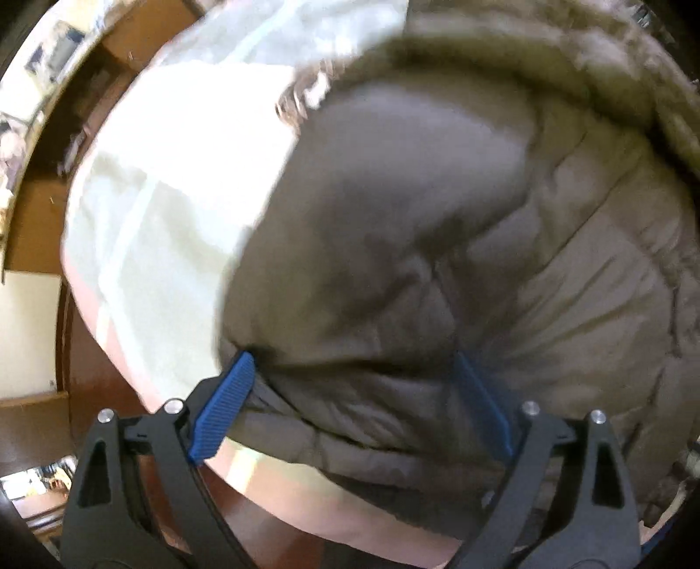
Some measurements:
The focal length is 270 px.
Next, the distance between the pink-and-pale-green striped sheet at column 175, row 228 and the surface at column 496, row 94. [centimeters] Number only.
=> 24.4
which of the pink-and-pale-green striped sheet at column 175, row 228 and the surface at column 318, row 353 does the camera see from farther away
=> pink-and-pale-green striped sheet at column 175, row 228
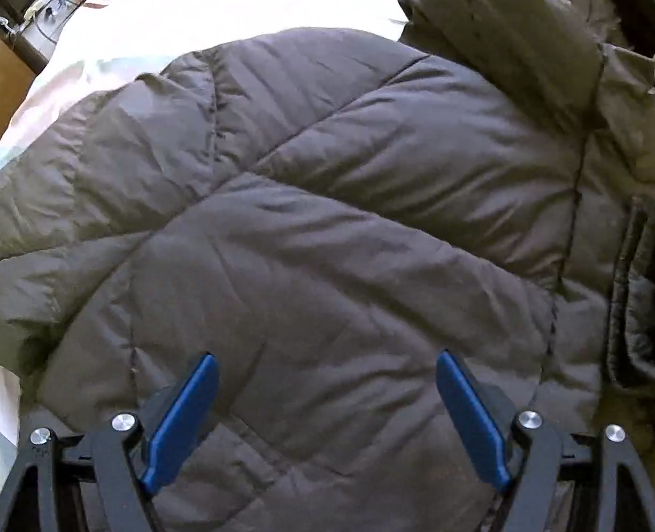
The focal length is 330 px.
Next, the distance between the surface at column 81, row 424 and the surface at column 115, row 49. [centimeters] Number only.
=> 35.5
which of the surface at column 493, row 402 and the surface at column 291, row 530 does the camera see from farther away
=> surface at column 291, row 530
